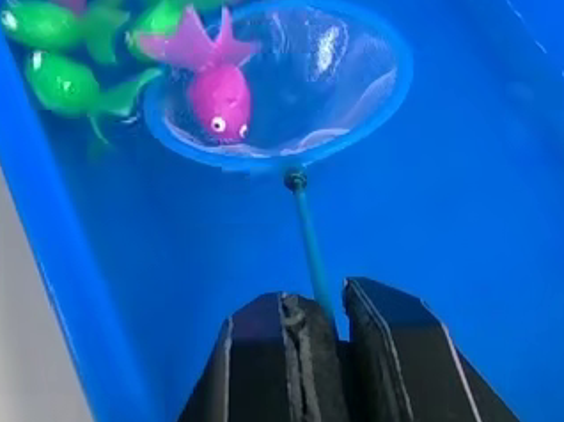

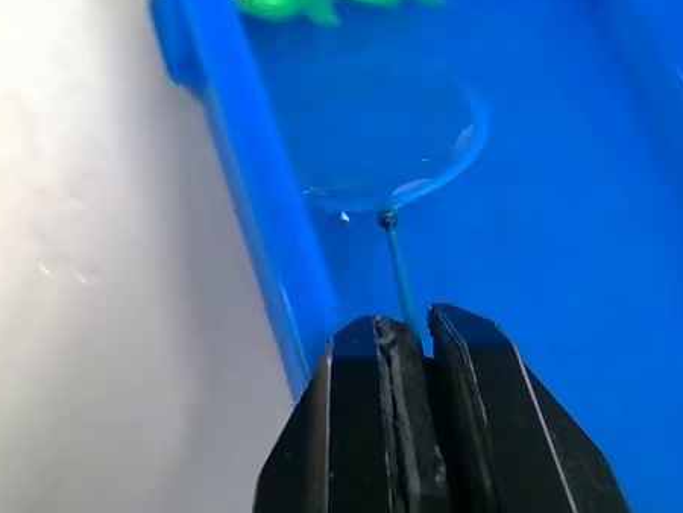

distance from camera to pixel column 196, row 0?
Approximately 13.7 centimeters.
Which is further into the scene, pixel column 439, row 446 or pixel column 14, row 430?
It would be pixel column 14, row 430.
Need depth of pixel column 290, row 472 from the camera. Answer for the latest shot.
6.1 centimeters.
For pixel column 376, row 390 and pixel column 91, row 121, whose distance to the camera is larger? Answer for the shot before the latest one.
It's pixel column 91, row 121.
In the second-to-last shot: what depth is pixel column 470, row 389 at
That's 6.7 centimeters.
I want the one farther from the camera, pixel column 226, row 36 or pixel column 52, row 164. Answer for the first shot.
That's pixel column 226, row 36.
